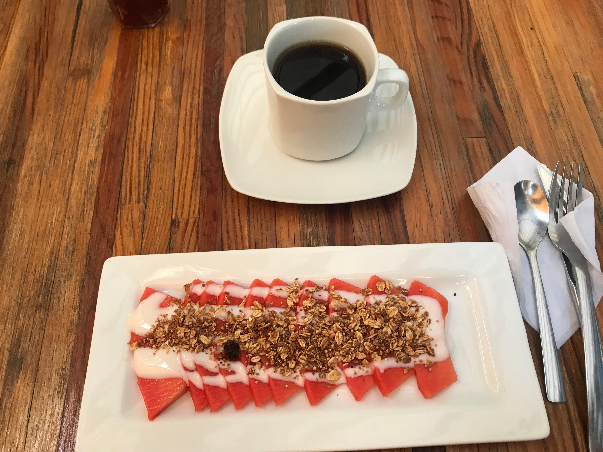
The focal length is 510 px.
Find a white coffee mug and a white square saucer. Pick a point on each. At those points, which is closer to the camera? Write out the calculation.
White coffee mug: pixel (333, 115), depth ≈ 33.2 cm
White square saucer: pixel (288, 171), depth ≈ 37.7 cm
Comparison: 33.2 < 37.7
Closer to the camera: white coffee mug
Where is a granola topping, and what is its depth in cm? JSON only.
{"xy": [302, 332], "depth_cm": 33.0}
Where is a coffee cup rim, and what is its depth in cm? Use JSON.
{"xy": [310, 101], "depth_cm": 32.2}
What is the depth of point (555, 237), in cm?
37.5
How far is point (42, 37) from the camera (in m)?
0.47
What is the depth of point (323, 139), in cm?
35.6
